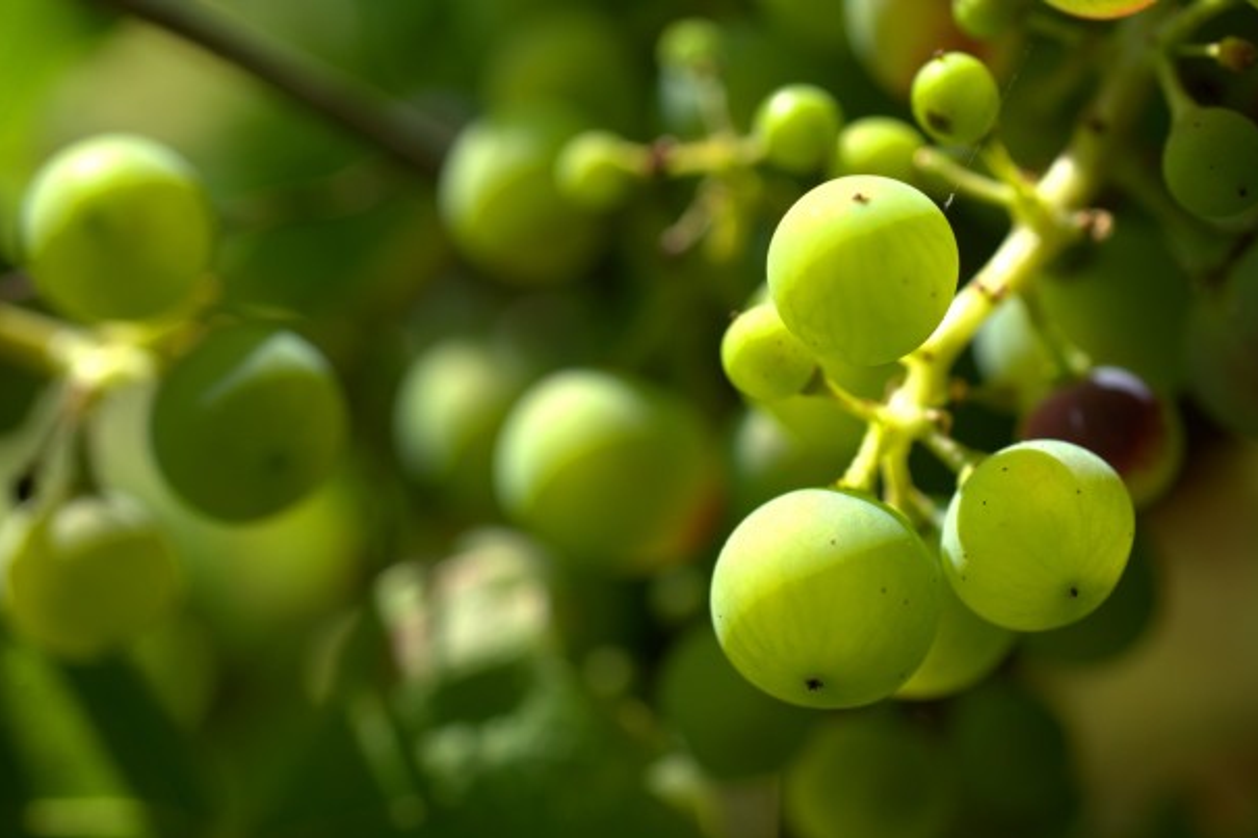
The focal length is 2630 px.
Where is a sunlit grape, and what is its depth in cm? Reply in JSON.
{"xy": [826, 599], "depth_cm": 14.4}
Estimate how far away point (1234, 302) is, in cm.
16.5
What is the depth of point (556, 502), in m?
0.20
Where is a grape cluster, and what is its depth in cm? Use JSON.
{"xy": [196, 416], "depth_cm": 18.1}
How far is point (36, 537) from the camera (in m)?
0.19
